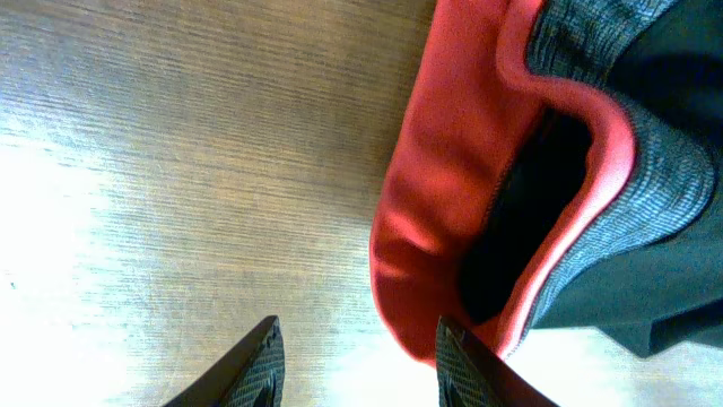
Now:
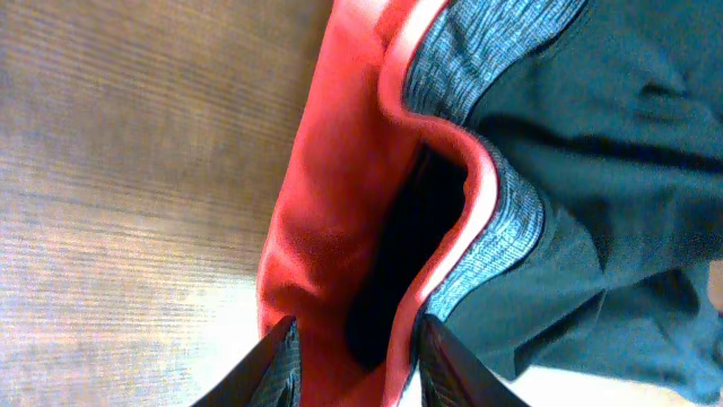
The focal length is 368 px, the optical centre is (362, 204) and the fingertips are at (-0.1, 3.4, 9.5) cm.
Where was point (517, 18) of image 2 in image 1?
out of view
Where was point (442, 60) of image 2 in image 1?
[581, 4]
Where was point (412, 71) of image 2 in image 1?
[540, 24]
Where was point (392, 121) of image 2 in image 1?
[512, 86]
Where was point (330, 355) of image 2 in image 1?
[440, 303]
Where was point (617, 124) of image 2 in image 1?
out of view
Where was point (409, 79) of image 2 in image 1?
[535, 34]
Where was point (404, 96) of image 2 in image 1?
[528, 56]
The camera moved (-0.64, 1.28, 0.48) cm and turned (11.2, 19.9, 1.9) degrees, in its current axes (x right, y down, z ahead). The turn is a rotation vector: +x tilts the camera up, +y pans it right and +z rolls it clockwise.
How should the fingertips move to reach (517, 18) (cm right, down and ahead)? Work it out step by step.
In image 1: out of view, so can't triangulate
Depth by eye: about 11.9 cm
Right of the camera = (x - centre x) * depth / focal length = (517 - 362) * 11.9 / 368 = 5.0 cm
Down from the camera = (y - centre y) * depth / focal length = (18 - 204) * 11.9 / 368 = -6.0 cm
Offset = (right, down, depth) - fingertips = (5.0, -6.0, 11.9) - (-0.1, 3.4, 9.5) = (5.1, -9.4, 2.4) cm
Between the fingers? no
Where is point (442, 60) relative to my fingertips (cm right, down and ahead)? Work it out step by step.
In image 1: (581, 4)
Lens distortion: small
Without the rotation = (581, 4) rotated by (-11.2, -19.9, -1.9) degrees = (419, 103)
Shift in y = 103 - 60 = 43 px
Pixels from centre = 103 - 204 = -101 px
Depth = (focal length * move down - pixels from centre * move ahead) / shift = (368 * 1.28 - (-101) * 0.48) / 43 = (471.04 - (-48.48)) / 43 = 519.52 / 43 = 12.1 cm
Right of the camera = (x - centre x) * depth / focal length = (442 - 362) * 12.1 / 368 = 2.6 cm
Down from the camera = (y - centre y) * depth / focal length = (60 - 204) * 12.1 / 368 = -4.7 cm
Offset = (right, down, depth) - fingertips = (2.6, -4.7, 12.1) - (-0.1, 3.4, 9.5) = (2.7, -8.1, 2.6) cm
Between the fingers? no
